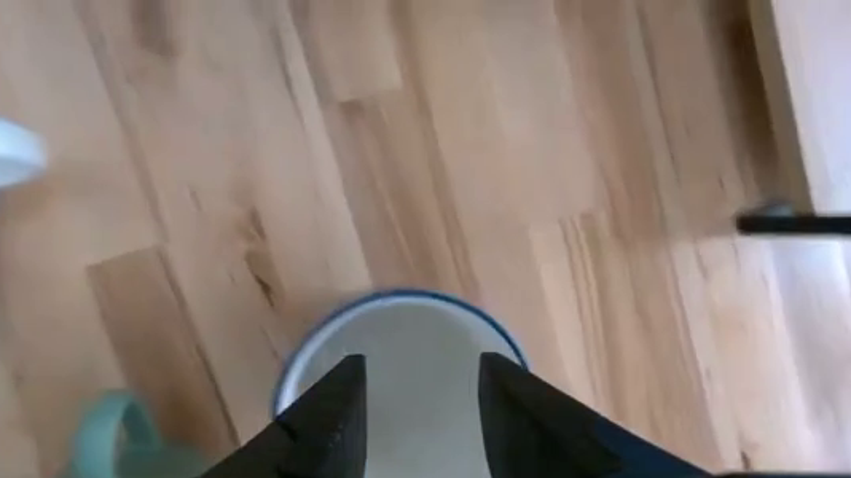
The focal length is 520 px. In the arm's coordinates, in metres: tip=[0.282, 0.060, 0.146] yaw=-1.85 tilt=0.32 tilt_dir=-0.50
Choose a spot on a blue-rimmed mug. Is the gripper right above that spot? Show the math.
Blue-rimmed mug: at (407, 338)
Where the gripper would land: (398, 338)
Offset right in the picture ≈ 0.003 m
Offset up in the picture ≈ 0.000 m
Picture right, in the arm's axes = (cos(yaw), sin(yaw)) = (cos(-1.85), sin(-1.85)) = (-0.276, -0.961)
Picture up, in the arm's axes = (-sin(yaw), cos(yaw)) = (0.961, -0.276)
Move = offset right × picture right + offset up × picture up = 0.003 × (-0.276, -0.961) + 0.000 × (0.961, -0.276) = (-0.001, -0.003) m
Target = tip + move = (0.282, 0.060) + (-0.001, -0.003) = (0.281, 0.057) m
Length of the move = √((-0.001)² + (-0.003)²) = 0.003 m
Lined up (within 0.02 m)? 0.003 < 0.02, so yes
